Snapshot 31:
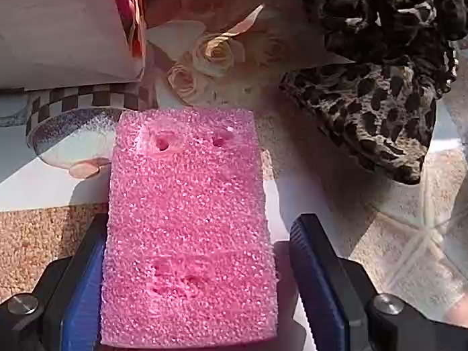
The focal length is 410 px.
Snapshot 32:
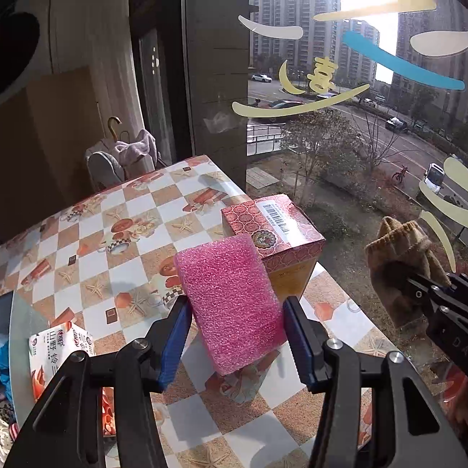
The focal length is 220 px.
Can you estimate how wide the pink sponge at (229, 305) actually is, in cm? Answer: 4.4
